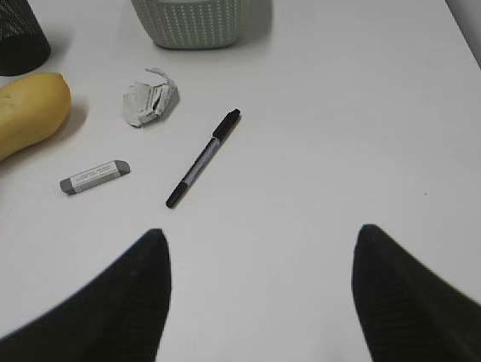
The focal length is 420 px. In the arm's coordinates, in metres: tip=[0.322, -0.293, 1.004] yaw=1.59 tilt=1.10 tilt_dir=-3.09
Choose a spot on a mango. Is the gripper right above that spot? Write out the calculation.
Mango: pixel (32, 105)
Where the gripper would land: below the picture
Gap right in the picture ≈ -0.232 m
Gap up in the picture ≈ 0.260 m
Picture right, in the arm's axes = (cos(yaw), sin(yaw)) = (cos(1.59), sin(1.59)) = (-0.019, 1.000)
Picture up, in the arm's axes = (-sin(yaw), cos(yaw)) = (-1.000, -0.019)
Move = gap right × picture right + gap up × picture up = -0.232 × (-0.019, 1.000) + 0.260 × (-1.000, -0.019) = (-0.256, -0.237) m
New position = tip + move = (0.322, -0.293) + (-0.256, -0.237) = (0.066, -0.530) m
Distance to move = √((-0.256)² + (-0.237)²) = 0.349 m
Lined up (within 0.02 m)? 0.349 ≥ 0.02, so no
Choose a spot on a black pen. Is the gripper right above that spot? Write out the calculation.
Black pen: pixel (227, 124)
Where the gripper would land: below the picture
Gap right in the picture ≈ -0.044 m
Gap up in the picture ≈ 0.263 m
Picture right, in the arm's axes = (cos(yaw), sin(yaw)) = (cos(1.59), sin(1.59)) = (-0.019, 1.000)
Picture up, in the arm's axes = (-sin(yaw), cos(yaw)) = (-1.000, -0.019)
Move = gap right × picture right + gap up × picture up = -0.044 × (-0.019, 1.000) + 0.263 × (-1.000, -0.019) = (-0.262, -0.049) m
New position = tip + move = (0.322, -0.293) + (-0.262, -0.049) = (0.060, -0.342) m
Distance to move = √((-0.262)² + (-0.049)²) = 0.267 m
Lined up (within 0.02 m)? 0.267 ≥ 0.02, so no
